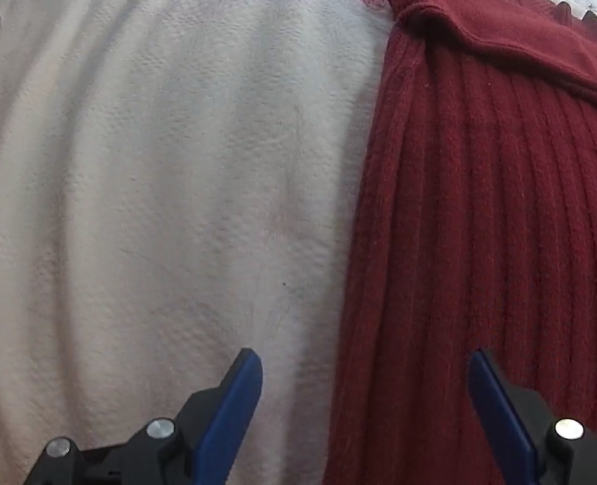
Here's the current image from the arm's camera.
more remote of the spot at pixel <362, 432> and the dark red ribbed knit sweater at <516, 240> ... The dark red ribbed knit sweater at <516, 240>.
straight-line distance the sleeve at <535, 42> to the spot at pixel <77, 240> ... 38.8 cm.
further back: the sleeve at <535, 42> or the spot at pixel <77, 240> ... The sleeve at <535, 42>.
measured distance the dark red ribbed knit sweater at <516, 240> to the white bedspread at <117, 164> ... 22.7 cm.
camera-to-spot at pixel <259, 40> distance ... 24.5 cm.
range the spot at pixel <259, 40> to the spot at pixel <406, 209> ... 16.5 cm.
the spot at pixel <406, 209> depth from viewpoint ... 18.5 cm.
